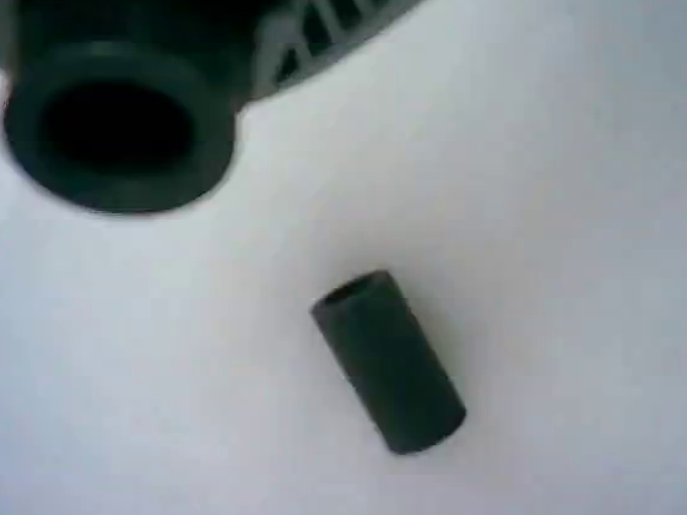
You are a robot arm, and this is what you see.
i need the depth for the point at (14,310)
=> about 9.6 inches
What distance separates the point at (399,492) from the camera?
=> about 9.4 inches
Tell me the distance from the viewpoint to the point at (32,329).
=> about 9.5 inches
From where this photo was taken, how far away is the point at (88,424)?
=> about 9.2 inches
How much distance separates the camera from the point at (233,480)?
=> about 9.2 inches
